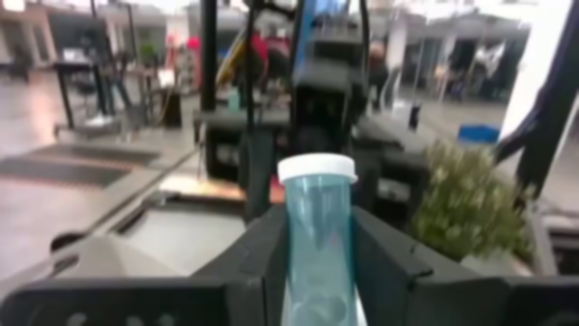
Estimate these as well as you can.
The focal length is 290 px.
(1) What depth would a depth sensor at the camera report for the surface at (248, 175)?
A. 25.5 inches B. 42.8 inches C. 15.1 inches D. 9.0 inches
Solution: D
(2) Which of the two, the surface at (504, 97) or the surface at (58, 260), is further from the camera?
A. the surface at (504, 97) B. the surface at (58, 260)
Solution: A
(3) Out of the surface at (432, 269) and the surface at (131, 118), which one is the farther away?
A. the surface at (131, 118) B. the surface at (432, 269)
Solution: A
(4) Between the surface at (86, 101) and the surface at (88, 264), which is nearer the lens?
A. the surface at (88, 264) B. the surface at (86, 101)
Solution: A
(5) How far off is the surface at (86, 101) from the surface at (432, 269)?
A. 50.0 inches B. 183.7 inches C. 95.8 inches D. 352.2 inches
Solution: B
